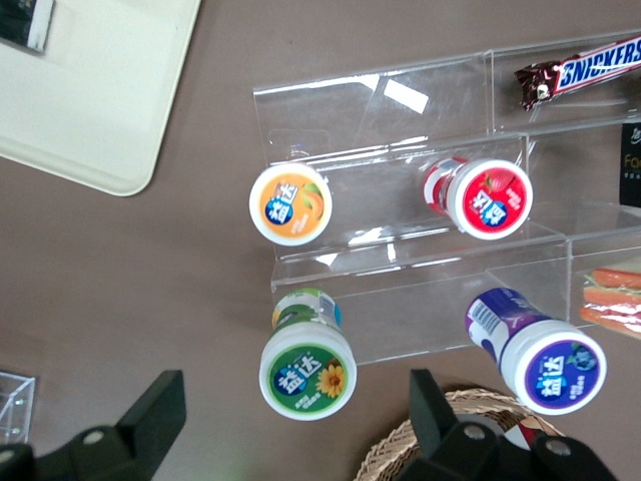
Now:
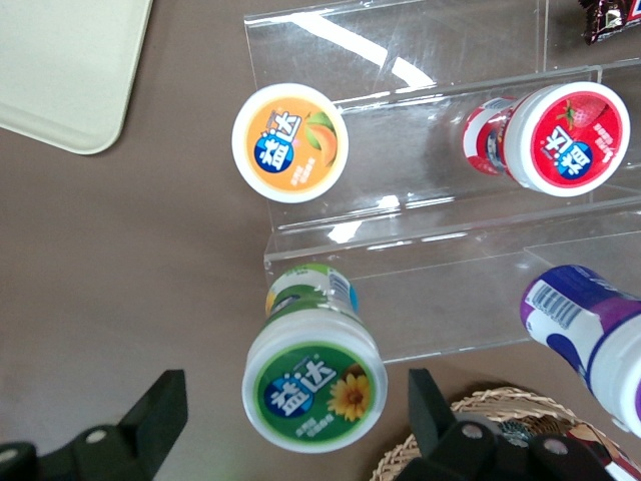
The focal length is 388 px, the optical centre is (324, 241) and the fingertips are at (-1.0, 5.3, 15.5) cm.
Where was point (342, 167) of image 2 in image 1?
[327, 220]
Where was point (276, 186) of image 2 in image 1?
[281, 234]
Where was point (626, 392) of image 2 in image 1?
[518, 377]
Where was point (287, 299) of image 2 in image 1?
[289, 314]
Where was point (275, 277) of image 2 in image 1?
[279, 298]
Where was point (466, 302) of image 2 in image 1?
[424, 315]
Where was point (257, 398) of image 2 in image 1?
[269, 382]
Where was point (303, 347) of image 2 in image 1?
[299, 347]
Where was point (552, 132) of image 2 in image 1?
[477, 195]
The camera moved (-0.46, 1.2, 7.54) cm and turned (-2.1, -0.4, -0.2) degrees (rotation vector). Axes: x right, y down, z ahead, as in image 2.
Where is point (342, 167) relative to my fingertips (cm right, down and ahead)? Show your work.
Match in image 1: (327, 220)
Lens distortion: small
With the camera's turn undone = (327, 220) rotated by (2.1, 0.4, 0.2) degrees = (330, 206)
Parallax in y = 206 - 167 = 39 px
Pixels from centre = 206 - 241 = -35 px
Depth = (focal length × move down - pixels from centre × move ahead) / parallax = (388 × 1.2 - (-35) × 7.54) / 39 = (465.6 - (-263.9)) / 39 = 729.5 / 39 = 18.7 cm
Right of the camera = (x - centre x) × depth / focal length = (342 - 324) × 18.7 / 388 = 0.9 cm
Down from the camera = (y - centre y) × depth / focal length = (167 - 241) × 18.7 / 388 = -3.6 cm
Offset = (right, down, depth) - fingertips = (0.9, -3.6, 18.7) - (-1.0, 5.3, 15.5) = (1.9, -8.9, 3.2) cm
Is that point where the fingertips would close? no
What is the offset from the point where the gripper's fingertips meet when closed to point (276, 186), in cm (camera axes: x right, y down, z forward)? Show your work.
Match in image 1: (281, 234)
Lens distortion: small
With the camera's turn undone = (281, 234) rotated by (2.1, 0.4, 0.2) degrees = (284, 220)
Parallax in y = 220 - 186 = 34 px
Pixels from centre = 220 - 241 = -21 px
Depth = (focal length × move down - pixels from centre × move ahead) / parallax = (388 × 1.2 - (-21) × 7.54) / 34 = (465.6 - (-158.34)) / 34 = 623.94 / 34 = 18.4 cm
Right of the camera = (x - centre x) × depth / focal length = (276 - 324) × 18.4 / 388 = -2.3 cm
Down from the camera = (y - centre y) × depth / focal length = (186 - 241) × 18.4 / 388 = -2.6 cm
Offset = (right, down, depth) - fingertips = (-2.3, -2.6, 18.4) - (-1.0, 5.3, 15.5) = (-1.3, -7.9, 2.9) cm
Is that point where the fingertips would close? no
